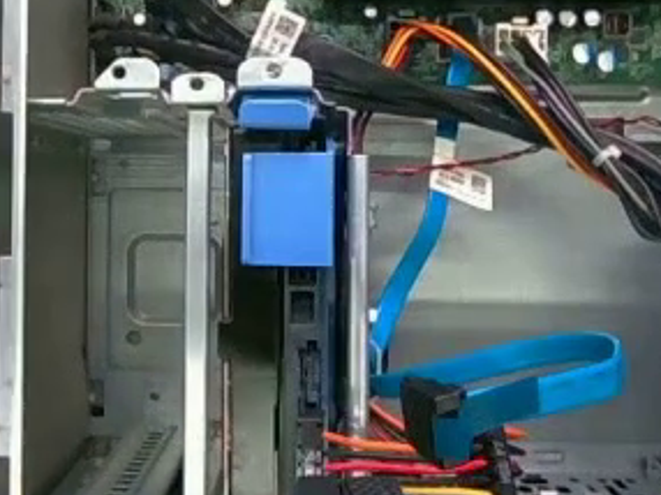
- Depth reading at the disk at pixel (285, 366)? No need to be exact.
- 22 cm
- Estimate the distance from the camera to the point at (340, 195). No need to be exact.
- 22 cm
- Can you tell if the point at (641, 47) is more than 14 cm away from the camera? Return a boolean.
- True
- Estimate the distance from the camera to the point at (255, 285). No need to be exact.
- 22 cm
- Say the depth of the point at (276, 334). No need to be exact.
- 22 cm
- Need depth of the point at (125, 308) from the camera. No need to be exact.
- 37 cm
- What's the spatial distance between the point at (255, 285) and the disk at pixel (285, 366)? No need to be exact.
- 2 cm
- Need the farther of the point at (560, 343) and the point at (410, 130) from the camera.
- The point at (410, 130)
